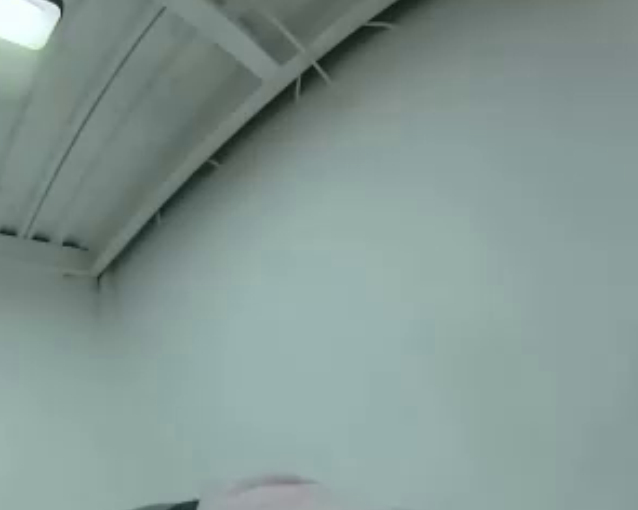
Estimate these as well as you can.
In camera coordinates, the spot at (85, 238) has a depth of two hundred nineteen centimetres.
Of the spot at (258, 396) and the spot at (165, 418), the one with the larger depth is the spot at (165, 418).
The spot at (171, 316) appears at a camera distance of one hundred eighty-eight centimetres.
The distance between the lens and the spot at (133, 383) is one hundred ninety-three centimetres.
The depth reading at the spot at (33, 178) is one hundred fifty-six centimetres.
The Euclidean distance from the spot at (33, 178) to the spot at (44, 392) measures one hundred forty-four centimetres.
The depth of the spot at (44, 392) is one hundred fifty-one centimetres.
